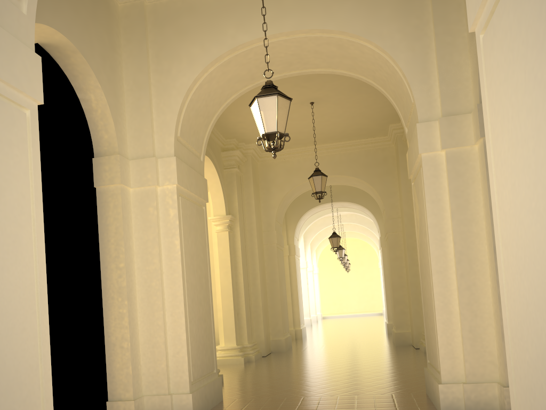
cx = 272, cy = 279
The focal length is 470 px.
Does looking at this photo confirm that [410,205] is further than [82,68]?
Yes

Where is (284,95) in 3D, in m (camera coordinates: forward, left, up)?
(5.13, -0.13, 2.02)

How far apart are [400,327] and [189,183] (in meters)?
9.38

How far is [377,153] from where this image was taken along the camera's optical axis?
14.9 m

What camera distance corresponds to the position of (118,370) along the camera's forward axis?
22.2 feet

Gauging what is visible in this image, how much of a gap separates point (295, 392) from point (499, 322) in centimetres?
393

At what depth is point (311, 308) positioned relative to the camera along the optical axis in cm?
3254

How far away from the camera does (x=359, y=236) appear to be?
35.9 m

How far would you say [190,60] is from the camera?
713 cm

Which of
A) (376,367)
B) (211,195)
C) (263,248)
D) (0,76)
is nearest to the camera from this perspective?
(0,76)

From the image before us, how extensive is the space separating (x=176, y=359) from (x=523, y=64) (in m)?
5.80

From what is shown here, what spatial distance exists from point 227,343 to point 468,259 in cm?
854

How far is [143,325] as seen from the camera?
23.1 feet

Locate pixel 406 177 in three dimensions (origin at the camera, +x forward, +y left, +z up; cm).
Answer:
(1377, -394, 301)

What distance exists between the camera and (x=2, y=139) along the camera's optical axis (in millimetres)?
3622

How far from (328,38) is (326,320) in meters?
27.3

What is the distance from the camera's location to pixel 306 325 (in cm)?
2868

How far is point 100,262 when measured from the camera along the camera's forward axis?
687 cm

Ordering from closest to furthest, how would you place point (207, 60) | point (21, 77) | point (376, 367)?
point (21, 77), point (207, 60), point (376, 367)

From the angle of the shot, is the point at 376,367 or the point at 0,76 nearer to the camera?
the point at 0,76

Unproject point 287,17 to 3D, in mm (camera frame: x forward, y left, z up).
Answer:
(6866, -216, 3843)

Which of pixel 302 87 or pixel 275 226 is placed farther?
pixel 275 226

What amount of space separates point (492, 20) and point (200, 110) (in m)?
5.58
